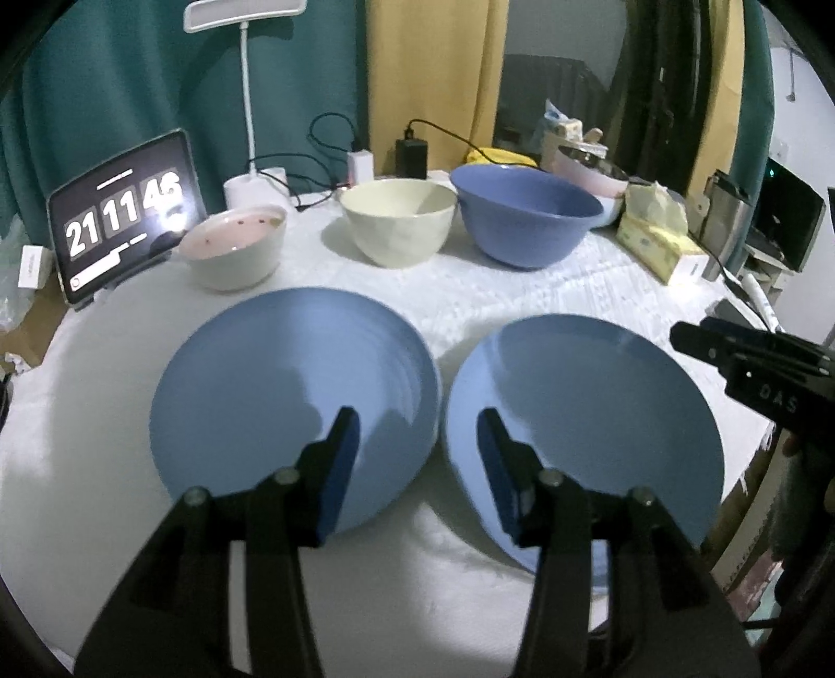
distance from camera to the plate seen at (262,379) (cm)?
Roughly 20.4 centimeters.
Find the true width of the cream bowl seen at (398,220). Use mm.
Roughly 96 millimeters.
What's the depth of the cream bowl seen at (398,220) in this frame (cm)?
Roughly 25.9 centimeters.
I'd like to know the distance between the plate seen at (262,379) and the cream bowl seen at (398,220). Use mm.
Roughly 167 millimeters.
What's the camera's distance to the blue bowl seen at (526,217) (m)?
Roughly 0.242 meters.
